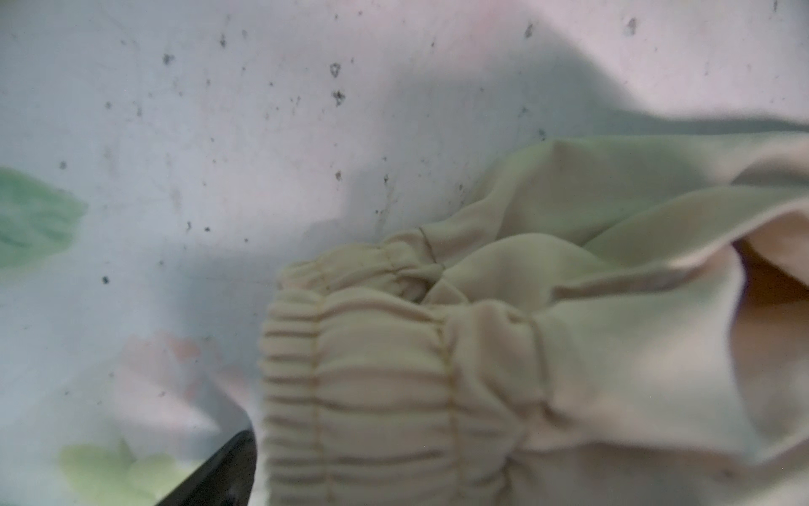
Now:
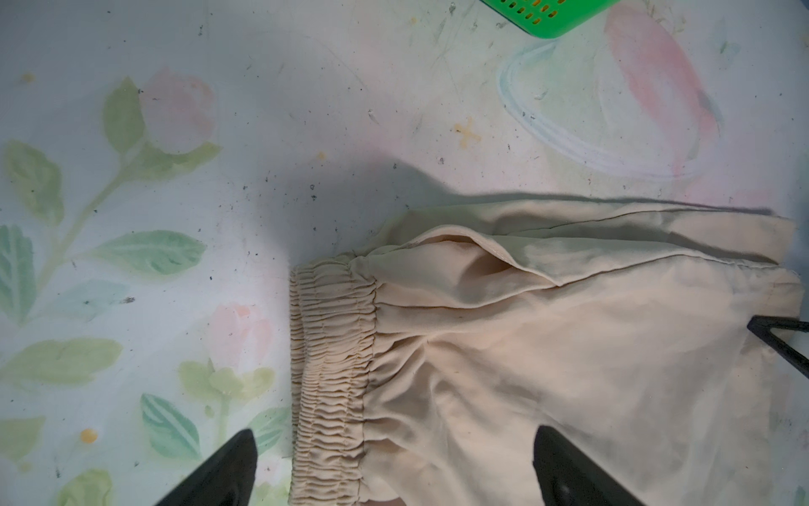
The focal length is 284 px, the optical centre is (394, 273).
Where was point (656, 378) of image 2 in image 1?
out of view
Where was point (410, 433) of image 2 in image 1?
out of view
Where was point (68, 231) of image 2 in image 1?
out of view
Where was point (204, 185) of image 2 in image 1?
[57, 43]
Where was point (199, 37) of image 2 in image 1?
out of view
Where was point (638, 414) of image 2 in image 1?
out of view
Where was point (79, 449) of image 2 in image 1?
out of view
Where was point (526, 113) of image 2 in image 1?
out of view
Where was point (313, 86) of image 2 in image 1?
out of view
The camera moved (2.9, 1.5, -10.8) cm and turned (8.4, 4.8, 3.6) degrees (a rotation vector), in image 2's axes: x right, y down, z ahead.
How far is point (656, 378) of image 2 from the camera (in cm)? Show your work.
Same point in image 1: out of view, so can't triangulate
Estimated depth: about 29.2 cm
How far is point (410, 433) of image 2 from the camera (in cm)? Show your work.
Same point in image 1: out of view, so can't triangulate
Estimated depth: about 20.2 cm
